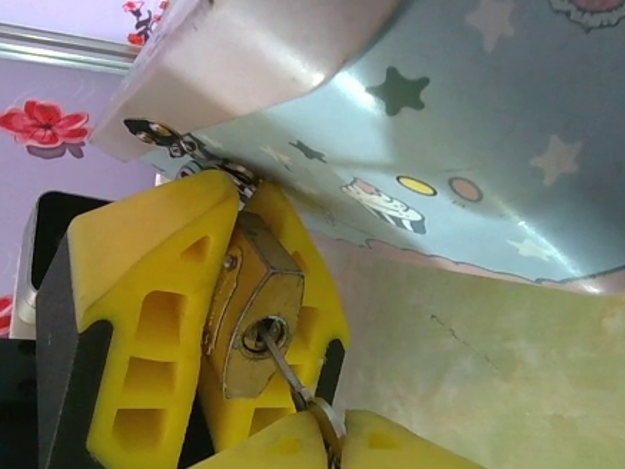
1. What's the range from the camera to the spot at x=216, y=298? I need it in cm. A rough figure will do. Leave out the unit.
11
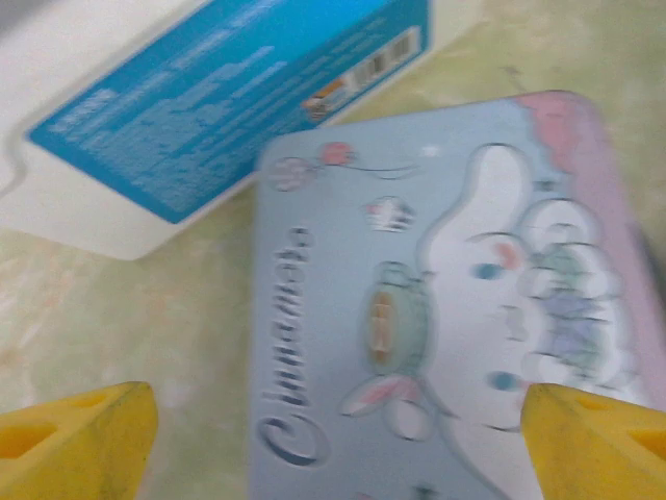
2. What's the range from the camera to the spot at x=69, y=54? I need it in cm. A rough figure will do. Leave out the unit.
13
